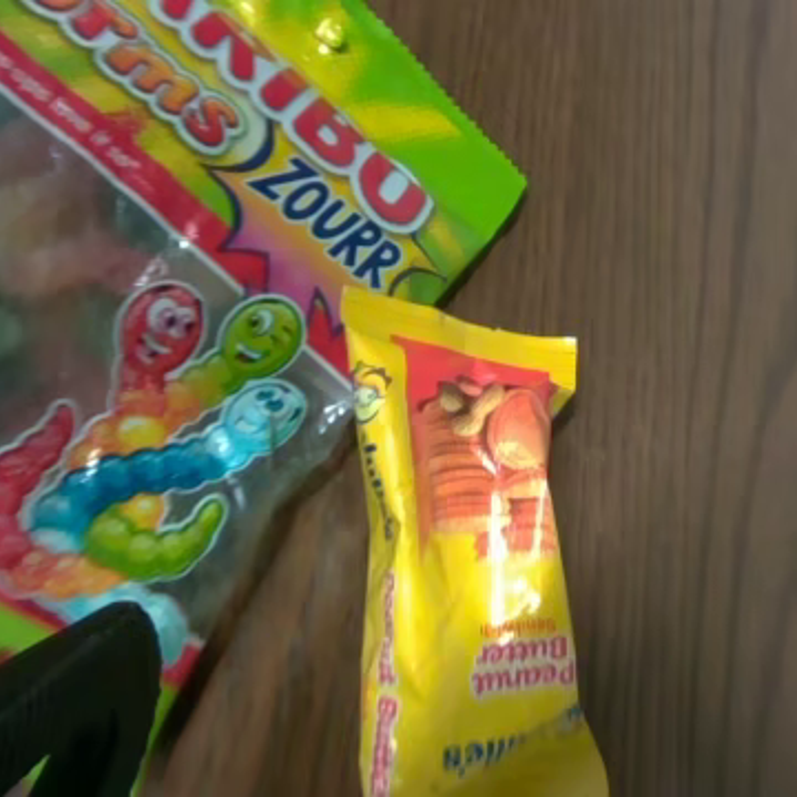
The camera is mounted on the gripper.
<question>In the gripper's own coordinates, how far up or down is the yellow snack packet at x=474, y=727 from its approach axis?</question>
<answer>It's 5 cm down.</answer>
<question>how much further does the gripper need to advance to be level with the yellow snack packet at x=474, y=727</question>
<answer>The yellow snack packet at x=474, y=727 is 3 cm ahead.</answer>
